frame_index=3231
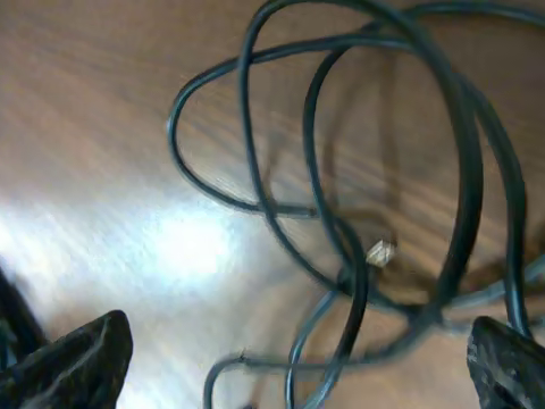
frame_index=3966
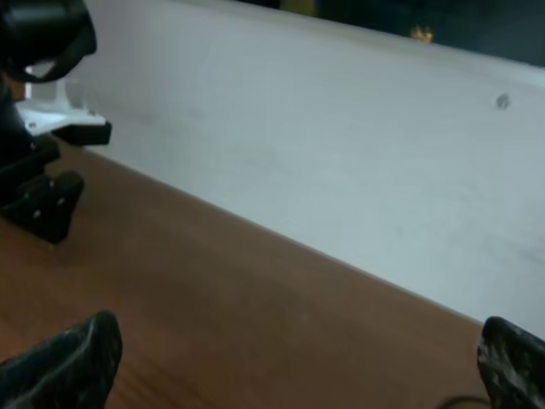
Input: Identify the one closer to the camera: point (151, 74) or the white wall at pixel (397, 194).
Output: The white wall at pixel (397, 194)
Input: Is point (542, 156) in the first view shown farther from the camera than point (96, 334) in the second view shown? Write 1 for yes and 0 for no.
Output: 1
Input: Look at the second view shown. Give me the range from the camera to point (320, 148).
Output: 64.2cm
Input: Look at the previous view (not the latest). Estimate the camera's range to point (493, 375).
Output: 8.0cm
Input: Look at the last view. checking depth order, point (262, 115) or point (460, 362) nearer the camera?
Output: Point (460, 362)
